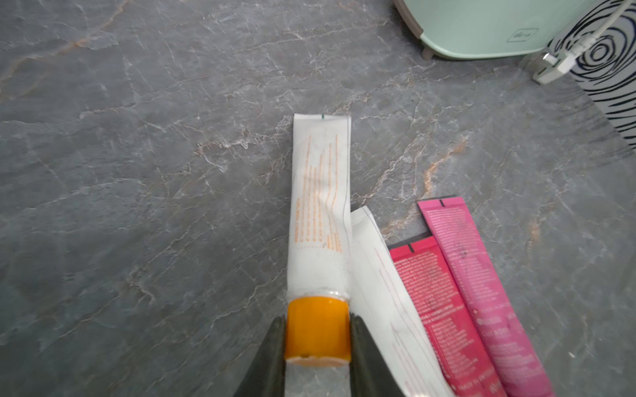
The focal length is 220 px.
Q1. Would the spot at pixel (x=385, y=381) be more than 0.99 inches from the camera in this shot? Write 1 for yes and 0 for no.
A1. 1

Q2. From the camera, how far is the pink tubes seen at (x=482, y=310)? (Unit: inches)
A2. 5.9 inches

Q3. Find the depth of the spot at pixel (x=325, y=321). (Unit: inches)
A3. 3.2 inches

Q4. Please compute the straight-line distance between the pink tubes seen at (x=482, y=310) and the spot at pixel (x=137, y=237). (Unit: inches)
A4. 9.0 inches

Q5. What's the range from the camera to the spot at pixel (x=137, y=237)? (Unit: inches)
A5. 5.4 inches

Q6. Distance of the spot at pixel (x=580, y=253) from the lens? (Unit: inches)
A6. 8.4 inches

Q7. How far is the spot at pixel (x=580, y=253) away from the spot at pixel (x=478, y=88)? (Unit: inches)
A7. 7.6 inches

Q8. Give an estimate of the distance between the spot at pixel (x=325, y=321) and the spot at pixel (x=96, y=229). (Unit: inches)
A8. 5.9 inches

